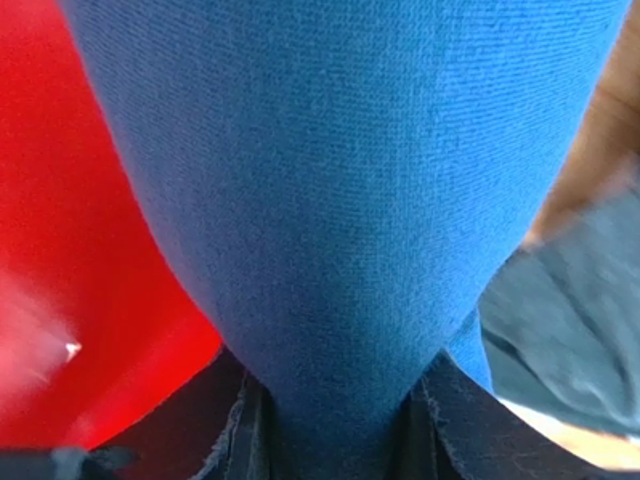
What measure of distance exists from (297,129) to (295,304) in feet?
0.081

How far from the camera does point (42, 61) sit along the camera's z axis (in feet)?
0.774

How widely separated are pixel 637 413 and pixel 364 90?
0.379 metres

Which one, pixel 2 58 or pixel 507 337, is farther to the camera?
pixel 507 337

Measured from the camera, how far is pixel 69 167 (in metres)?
0.244

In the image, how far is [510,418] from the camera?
87 mm

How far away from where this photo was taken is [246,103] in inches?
2.97

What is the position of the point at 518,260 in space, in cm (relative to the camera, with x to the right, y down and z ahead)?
(10.9, 1.2, 37.7)

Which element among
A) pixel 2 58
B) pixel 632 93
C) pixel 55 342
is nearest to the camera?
pixel 2 58

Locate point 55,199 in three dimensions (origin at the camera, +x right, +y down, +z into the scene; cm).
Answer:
(-9.3, -1.4, 24.5)

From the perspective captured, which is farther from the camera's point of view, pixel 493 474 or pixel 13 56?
pixel 13 56

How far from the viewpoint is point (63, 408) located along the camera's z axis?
26.4 cm

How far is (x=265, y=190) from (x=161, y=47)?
0.019 meters

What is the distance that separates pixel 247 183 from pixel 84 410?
21.6 cm

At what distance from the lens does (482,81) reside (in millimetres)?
75

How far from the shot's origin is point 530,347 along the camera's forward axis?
38.9 cm

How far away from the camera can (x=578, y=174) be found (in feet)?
1.211
